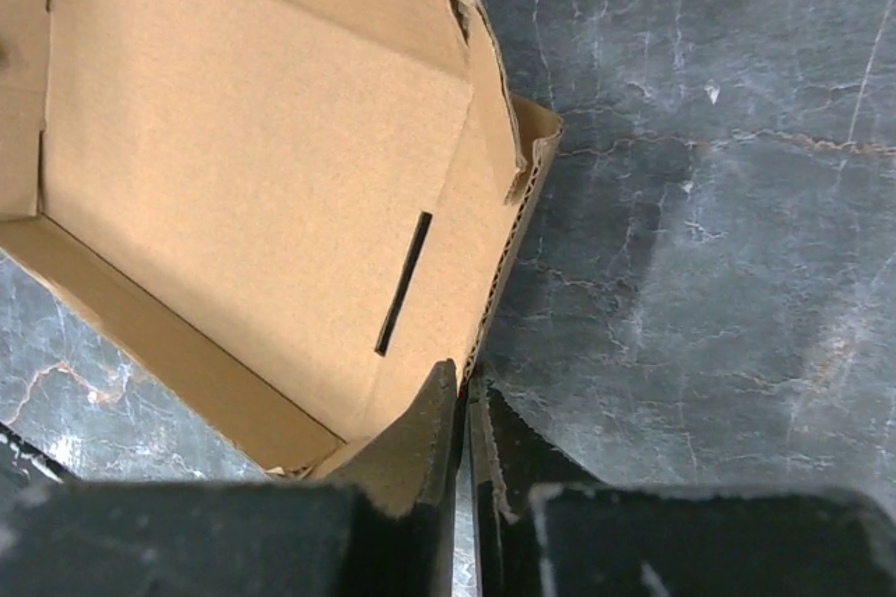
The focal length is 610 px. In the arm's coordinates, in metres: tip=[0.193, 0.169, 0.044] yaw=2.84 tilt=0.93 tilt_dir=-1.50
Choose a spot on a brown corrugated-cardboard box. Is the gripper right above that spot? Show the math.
Brown corrugated-cardboard box: pixel (252, 150)
Going straight down, the gripper lands at: (518, 355)
Gap right in the picture: about -0.091 m
Gap up in the picture: about 0.068 m
Picture right, in the arm's axes = (cos(yaw), sin(yaw)) = (cos(2.84), sin(2.84)) = (-0.955, 0.297)
Picture up, in the arm's axes = (-sin(yaw), cos(yaw)) = (-0.297, -0.955)
Move = gap right * picture right + gap up * picture up = -0.091 * (-0.955, 0.297) + 0.068 * (-0.297, -0.955) = (0.067, -0.092) m
Goal = tip + move = (0.193, 0.169) + (0.067, -0.092) = (0.260, 0.077) m
Length of the move = sqrt(0.067^2 + (-0.092)^2) = 0.114 m
Lined up (within 0.02 m)? 0.114 >= 0.02, so no
